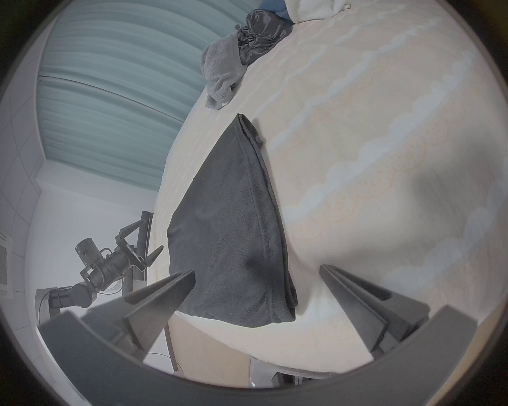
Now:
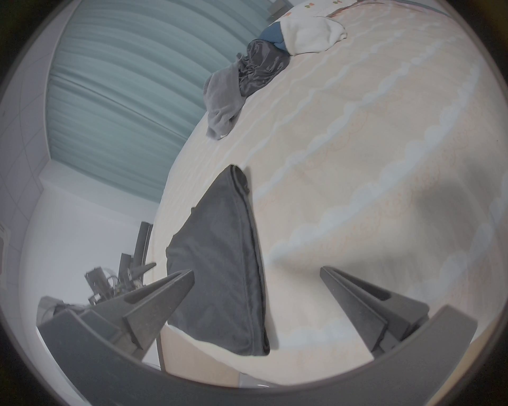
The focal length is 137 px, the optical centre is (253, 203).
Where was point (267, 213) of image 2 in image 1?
[289, 160]
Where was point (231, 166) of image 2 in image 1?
[239, 115]
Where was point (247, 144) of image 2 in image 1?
[255, 102]
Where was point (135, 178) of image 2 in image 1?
[133, 167]
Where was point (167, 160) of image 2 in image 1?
[164, 146]
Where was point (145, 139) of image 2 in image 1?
[141, 126]
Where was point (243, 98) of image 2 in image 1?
[244, 67]
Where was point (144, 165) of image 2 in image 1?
[141, 153]
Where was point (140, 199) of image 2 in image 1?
[139, 189]
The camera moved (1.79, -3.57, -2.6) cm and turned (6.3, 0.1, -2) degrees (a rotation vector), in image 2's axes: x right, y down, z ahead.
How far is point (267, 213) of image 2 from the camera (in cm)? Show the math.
Same point in image 1: (289, 160)
Lens distortion: small
Corrected for the turn = (289, 160) rotated by (-6.3, -0.1, 2) degrees = (289, 177)
Shift in y = 177 - 213 = -36 px
Pixels from centre = 177 - 203 = -26 px
Depth = (focal length * move down - pixels from centre * move ahead) / shift = (137 * (-3.57) - (-26) * (-2.6)) / (-36) = (-489.09 - 67.6) / (-36) = -556.69 / (-36) = 15.5 cm
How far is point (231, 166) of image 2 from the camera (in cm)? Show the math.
Same point in image 1: (239, 115)
Lens distortion: too large to triangulate
Depth by eye ≈ 18.8 cm
